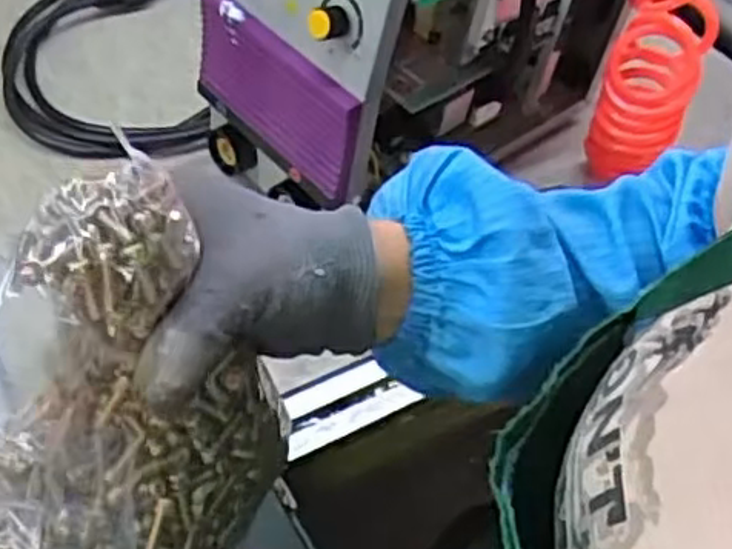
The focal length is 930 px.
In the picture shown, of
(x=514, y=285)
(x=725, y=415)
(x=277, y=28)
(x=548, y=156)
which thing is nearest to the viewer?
(x=725, y=415)

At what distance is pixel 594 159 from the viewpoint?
2.466ft

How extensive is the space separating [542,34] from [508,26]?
4.1 centimetres

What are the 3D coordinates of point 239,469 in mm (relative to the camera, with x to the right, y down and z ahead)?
(-51, 76, 368)

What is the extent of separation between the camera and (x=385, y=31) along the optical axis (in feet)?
1.717

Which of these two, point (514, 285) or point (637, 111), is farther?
point (637, 111)

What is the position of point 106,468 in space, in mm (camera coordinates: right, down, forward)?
(-97, 71, 342)

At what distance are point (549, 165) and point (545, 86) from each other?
6.3cm

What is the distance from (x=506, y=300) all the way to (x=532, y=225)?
3.1 centimetres

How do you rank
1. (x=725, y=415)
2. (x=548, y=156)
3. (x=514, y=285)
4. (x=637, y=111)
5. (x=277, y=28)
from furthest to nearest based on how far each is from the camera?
(x=548, y=156) > (x=637, y=111) > (x=277, y=28) > (x=514, y=285) > (x=725, y=415)

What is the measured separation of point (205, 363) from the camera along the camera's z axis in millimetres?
327

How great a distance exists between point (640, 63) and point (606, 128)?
56 mm

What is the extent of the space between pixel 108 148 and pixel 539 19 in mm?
337

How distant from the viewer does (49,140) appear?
701 millimetres

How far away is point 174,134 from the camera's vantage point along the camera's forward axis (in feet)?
2.336

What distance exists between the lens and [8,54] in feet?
2.459

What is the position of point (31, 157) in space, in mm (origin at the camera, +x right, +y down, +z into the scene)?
(-260, -91, 695)

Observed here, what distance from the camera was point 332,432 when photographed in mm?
580

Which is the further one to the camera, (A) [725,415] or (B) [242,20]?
(B) [242,20]

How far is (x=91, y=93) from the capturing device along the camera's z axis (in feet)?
2.419

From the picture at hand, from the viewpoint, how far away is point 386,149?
0.701 m

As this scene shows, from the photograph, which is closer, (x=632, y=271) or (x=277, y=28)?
(x=632, y=271)

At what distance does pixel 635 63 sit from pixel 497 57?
105 millimetres
